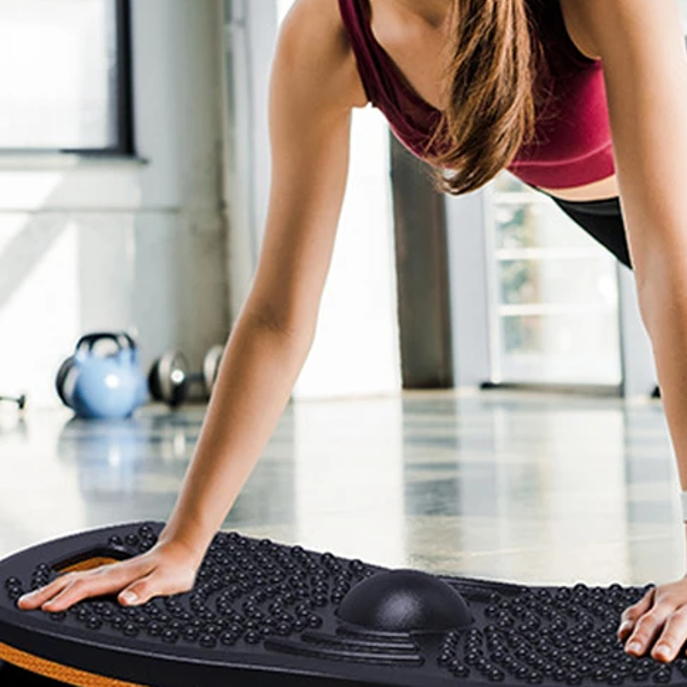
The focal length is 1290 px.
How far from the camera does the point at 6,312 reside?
4.91 meters

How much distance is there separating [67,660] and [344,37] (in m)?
0.63

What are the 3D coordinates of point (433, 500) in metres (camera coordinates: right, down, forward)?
(0.14, 0.24, 1.97)

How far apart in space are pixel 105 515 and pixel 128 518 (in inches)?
2.5

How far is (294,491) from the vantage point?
215 cm

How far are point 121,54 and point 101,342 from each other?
129 centimetres

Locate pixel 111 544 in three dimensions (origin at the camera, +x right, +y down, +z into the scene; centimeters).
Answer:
(-23, 20, 130)

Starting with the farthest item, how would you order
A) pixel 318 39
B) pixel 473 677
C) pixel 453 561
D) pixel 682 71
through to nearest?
pixel 453 561 → pixel 318 39 → pixel 682 71 → pixel 473 677

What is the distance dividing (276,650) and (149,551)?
0.29 meters

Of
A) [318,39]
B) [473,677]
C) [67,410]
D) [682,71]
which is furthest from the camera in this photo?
[67,410]

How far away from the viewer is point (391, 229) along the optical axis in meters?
4.98

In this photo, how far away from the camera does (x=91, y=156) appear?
16.5 feet

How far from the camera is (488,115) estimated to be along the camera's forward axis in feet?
3.50

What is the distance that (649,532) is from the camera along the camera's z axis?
158 centimetres

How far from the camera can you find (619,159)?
1047 millimetres

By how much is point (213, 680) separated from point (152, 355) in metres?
4.26

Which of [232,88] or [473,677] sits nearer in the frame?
[473,677]

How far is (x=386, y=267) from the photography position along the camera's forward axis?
499 cm

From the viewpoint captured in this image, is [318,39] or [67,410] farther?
[67,410]

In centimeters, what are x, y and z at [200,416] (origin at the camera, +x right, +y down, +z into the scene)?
(-45, 23, 404)

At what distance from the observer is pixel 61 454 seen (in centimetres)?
298

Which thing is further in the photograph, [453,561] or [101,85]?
[101,85]

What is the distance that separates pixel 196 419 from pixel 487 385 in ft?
4.67
